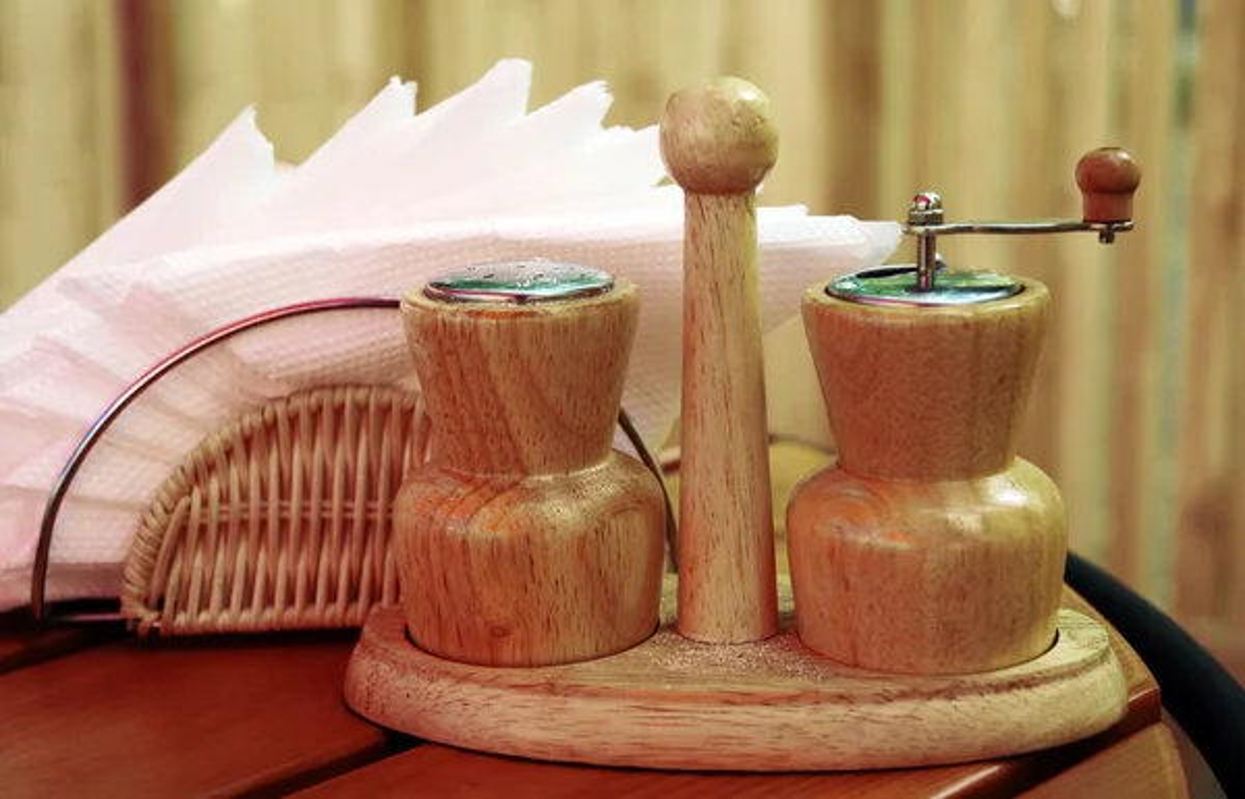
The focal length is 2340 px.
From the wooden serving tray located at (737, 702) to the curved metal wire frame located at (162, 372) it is 16.6 centimetres.
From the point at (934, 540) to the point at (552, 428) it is 8.7 centimetres.
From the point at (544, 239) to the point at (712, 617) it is 10.4 centimetres.
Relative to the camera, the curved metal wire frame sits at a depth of 56.5 centimetres.
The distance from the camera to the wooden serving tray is 50.1 centimetres.
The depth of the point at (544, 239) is 56.8 centimetres.
